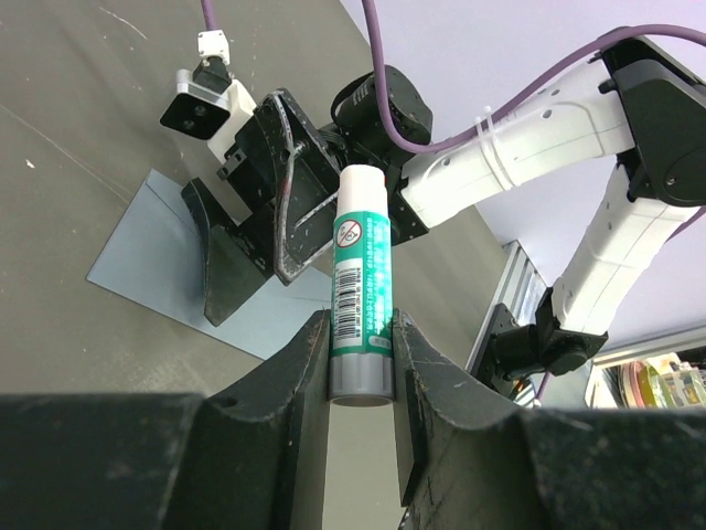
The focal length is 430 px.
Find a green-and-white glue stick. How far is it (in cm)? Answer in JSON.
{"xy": [361, 381], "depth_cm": 11.6}
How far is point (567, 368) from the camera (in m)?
0.517
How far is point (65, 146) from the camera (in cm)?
30.3
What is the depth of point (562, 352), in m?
0.506
